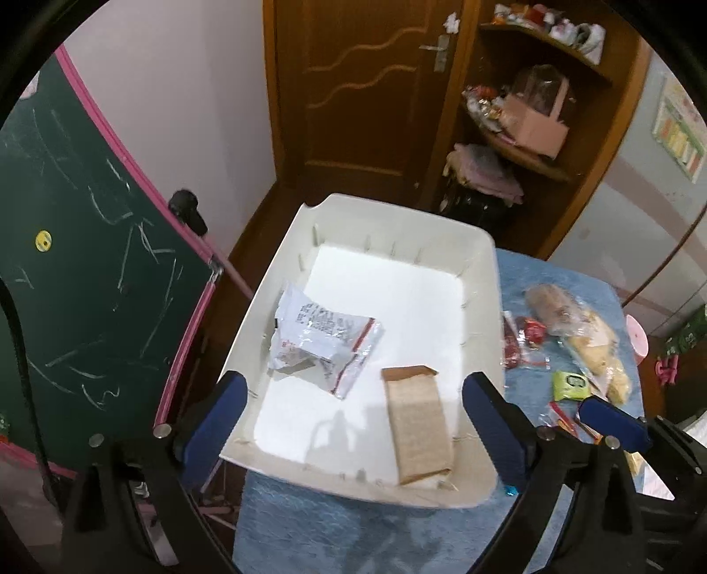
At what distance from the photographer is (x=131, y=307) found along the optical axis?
335 mm

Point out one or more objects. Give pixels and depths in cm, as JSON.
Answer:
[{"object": "corner shelf", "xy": [543, 166], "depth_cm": 61.3}, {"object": "tan wafer pack", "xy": [418, 424], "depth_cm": 25.7}, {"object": "white printed snack bag", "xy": [325, 338], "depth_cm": 26.4}, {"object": "white plastic bin", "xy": [482, 265], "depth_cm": 31.7}, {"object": "wooden door", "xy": [354, 88], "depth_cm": 98.5}]

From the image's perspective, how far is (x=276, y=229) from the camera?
1341mm

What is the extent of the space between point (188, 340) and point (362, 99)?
123.0 cm

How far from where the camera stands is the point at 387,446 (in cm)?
25.5

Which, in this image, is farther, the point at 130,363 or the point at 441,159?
the point at 441,159

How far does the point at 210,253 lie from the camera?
0.507 meters

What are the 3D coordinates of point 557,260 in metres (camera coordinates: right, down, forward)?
(0.799, -0.153, 0.827)

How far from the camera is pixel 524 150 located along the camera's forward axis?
0.653 m

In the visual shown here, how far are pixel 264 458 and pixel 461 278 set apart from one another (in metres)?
0.343

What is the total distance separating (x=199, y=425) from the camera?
0.230 feet

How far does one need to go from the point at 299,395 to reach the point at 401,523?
0.595 ft

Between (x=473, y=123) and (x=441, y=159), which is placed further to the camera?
(x=441, y=159)

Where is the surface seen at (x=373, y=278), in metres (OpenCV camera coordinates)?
(0.030, -0.029, 0.370)

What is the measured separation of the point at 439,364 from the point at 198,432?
287 millimetres

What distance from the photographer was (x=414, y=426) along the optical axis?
25.6cm

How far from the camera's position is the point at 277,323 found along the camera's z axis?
0.884 ft

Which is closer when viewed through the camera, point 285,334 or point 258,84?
point 285,334
